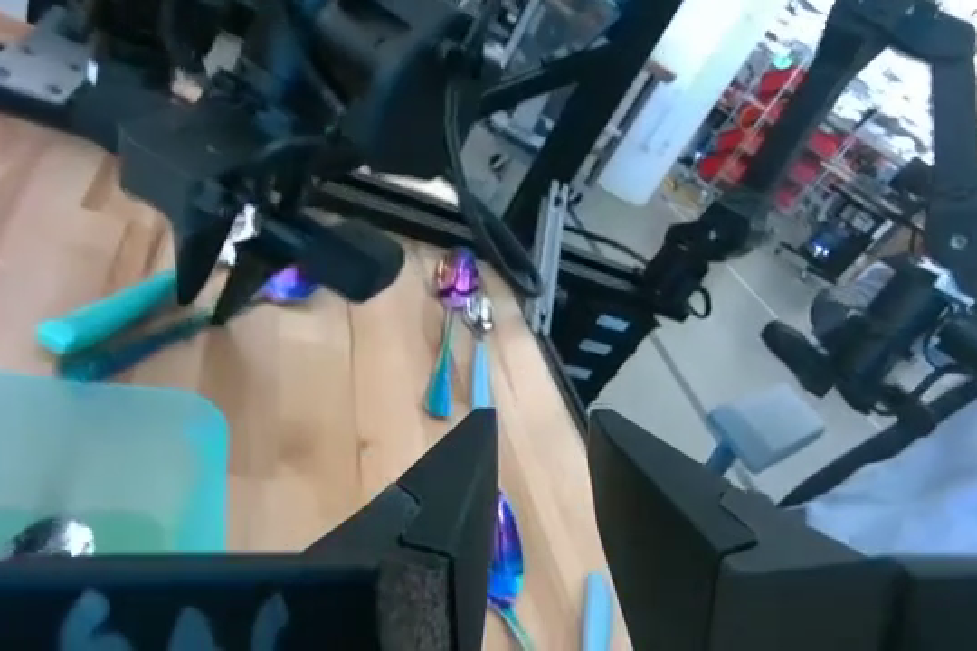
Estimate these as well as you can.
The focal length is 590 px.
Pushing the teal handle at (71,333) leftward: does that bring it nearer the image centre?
No.

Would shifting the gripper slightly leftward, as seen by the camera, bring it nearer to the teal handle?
Yes.

